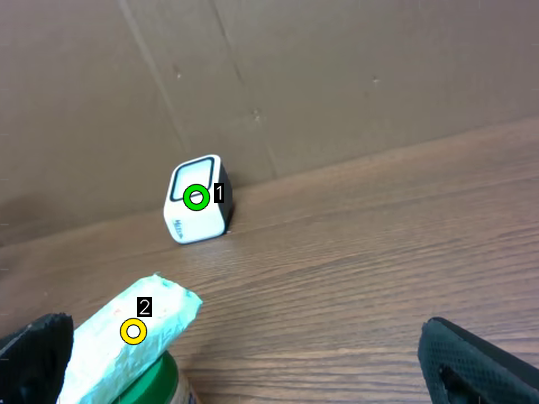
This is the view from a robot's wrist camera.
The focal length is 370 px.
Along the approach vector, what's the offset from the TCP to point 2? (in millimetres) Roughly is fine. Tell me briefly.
104 millimeters along the approach axis.
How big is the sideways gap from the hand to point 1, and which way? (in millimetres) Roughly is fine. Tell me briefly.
76 millimeters to the left to line up with point 1.
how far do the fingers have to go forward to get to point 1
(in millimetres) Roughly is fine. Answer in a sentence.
Point 1 is 411 millimeters ahead.
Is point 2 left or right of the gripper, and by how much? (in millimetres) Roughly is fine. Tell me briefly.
Approximately 73 millimeters to the left.
